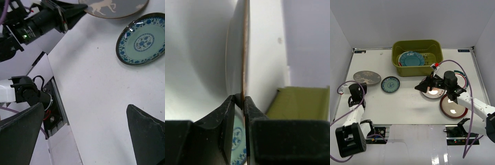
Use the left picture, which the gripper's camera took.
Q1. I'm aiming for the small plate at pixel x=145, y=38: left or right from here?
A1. Right.

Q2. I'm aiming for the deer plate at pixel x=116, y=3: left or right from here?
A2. Right.

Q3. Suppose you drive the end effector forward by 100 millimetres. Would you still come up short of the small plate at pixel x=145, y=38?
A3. Yes.

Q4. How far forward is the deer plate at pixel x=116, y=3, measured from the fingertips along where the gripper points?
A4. ~414 millimetres.

